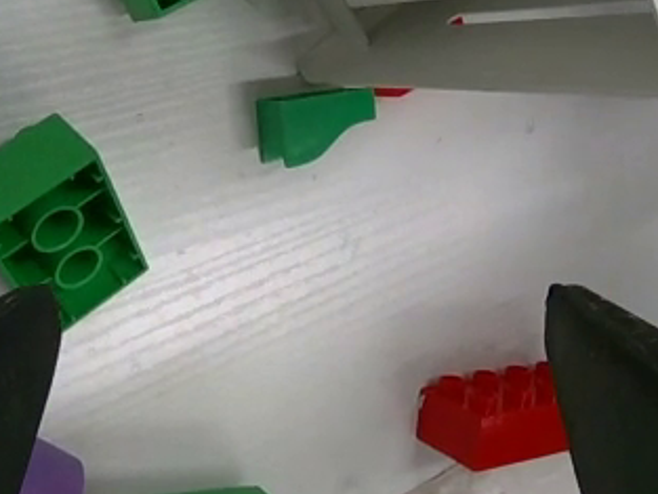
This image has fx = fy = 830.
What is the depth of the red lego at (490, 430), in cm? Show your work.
Physical size ≈ 3.5 cm
Endpoints: (482, 371), (496, 467)
Size in pixels = √((496 - 482)² + (467 - 371)²) = 97 px
Depth = focal length · physical size / size in pixels = 830 · 3.5 / 97 = 29.9 cm
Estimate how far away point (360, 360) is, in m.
0.275
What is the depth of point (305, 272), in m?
0.259
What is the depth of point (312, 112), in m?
0.234
